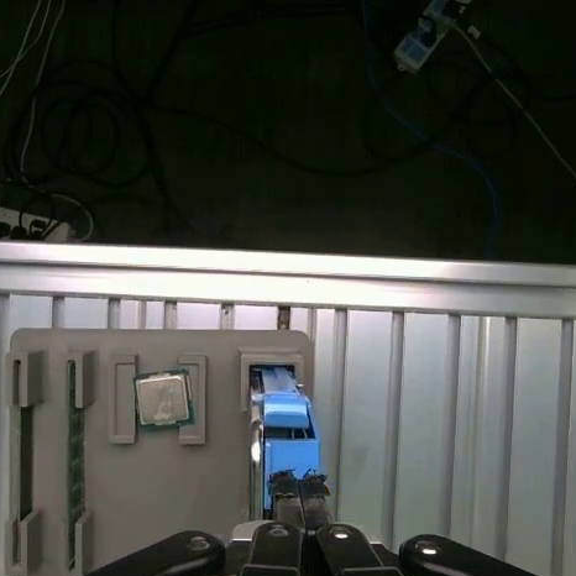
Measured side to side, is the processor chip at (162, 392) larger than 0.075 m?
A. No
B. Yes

A

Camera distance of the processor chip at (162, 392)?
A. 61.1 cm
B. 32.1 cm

B

